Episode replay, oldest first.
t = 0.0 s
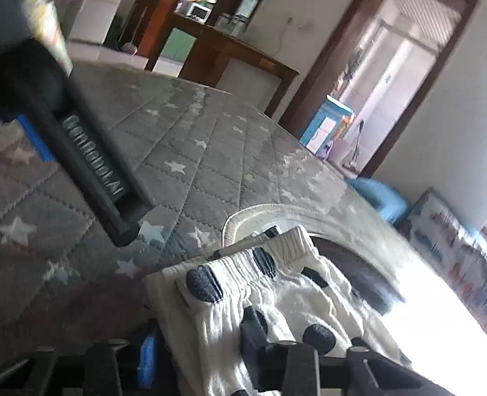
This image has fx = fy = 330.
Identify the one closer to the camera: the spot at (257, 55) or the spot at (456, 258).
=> spot at (456, 258)
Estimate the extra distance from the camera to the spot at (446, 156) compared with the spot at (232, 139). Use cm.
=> 123
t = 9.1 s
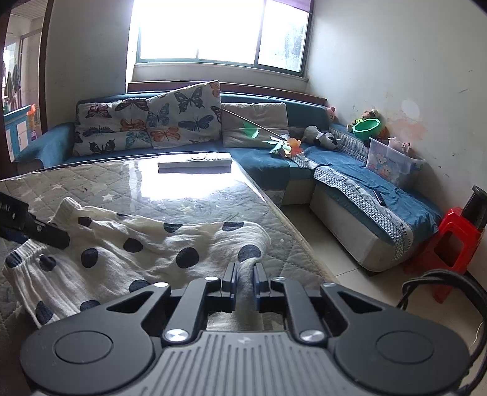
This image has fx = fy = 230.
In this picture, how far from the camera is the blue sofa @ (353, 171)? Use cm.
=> 148
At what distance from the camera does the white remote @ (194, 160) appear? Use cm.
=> 46
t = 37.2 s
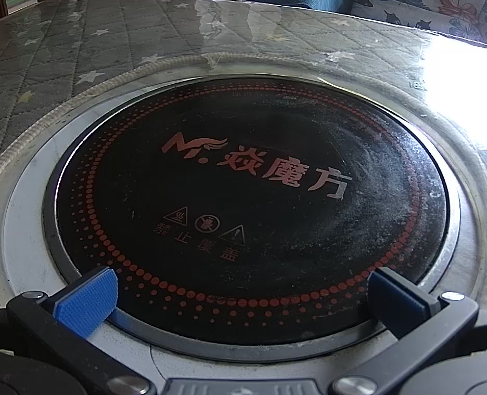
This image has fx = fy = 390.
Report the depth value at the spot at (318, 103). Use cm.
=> 27
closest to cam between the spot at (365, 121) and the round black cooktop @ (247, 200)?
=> round black cooktop @ (247, 200)
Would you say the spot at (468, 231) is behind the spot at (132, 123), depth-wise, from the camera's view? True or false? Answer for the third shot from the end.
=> True
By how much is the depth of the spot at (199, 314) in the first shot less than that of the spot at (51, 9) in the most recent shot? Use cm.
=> 41
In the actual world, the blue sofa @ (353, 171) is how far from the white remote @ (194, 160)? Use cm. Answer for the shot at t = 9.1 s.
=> 134
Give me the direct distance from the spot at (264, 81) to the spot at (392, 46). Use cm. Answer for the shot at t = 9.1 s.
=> 148
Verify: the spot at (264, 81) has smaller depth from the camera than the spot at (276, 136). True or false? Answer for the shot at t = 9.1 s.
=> False
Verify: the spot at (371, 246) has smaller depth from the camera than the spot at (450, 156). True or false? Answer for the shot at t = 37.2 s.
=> True
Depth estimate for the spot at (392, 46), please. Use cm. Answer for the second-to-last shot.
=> 136
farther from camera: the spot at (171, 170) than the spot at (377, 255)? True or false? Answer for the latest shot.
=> True
